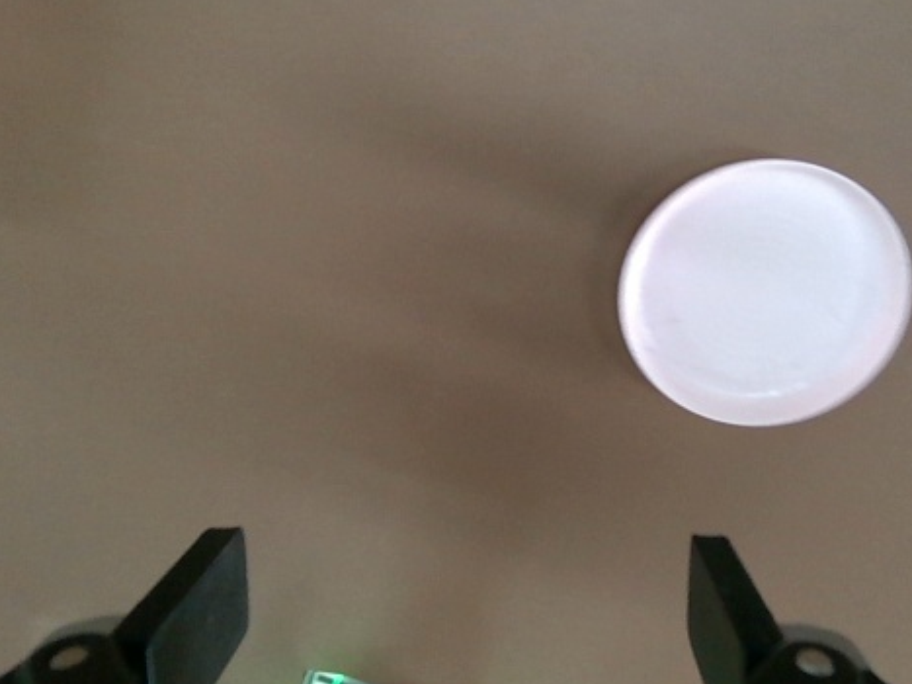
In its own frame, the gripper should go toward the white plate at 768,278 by 18 centimeters right and 2 centimeters up.
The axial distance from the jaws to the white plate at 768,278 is 34 centimeters.
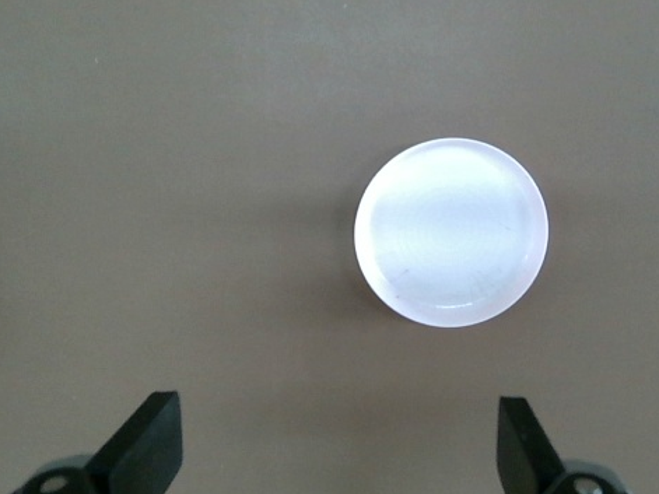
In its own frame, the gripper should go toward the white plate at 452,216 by 9 centimeters right and 1 centimeter up.
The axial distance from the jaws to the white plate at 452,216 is 37 centimeters.
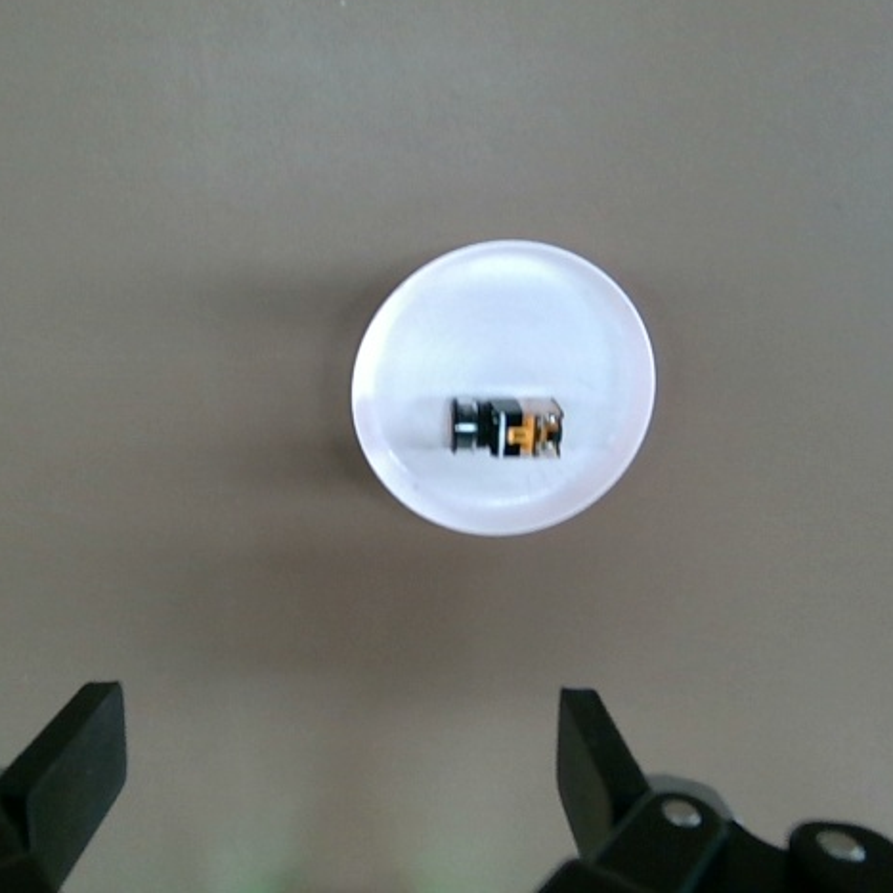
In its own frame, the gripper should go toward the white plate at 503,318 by 8 centimeters right and 10 centimeters up.
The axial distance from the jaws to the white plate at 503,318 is 30 centimeters.
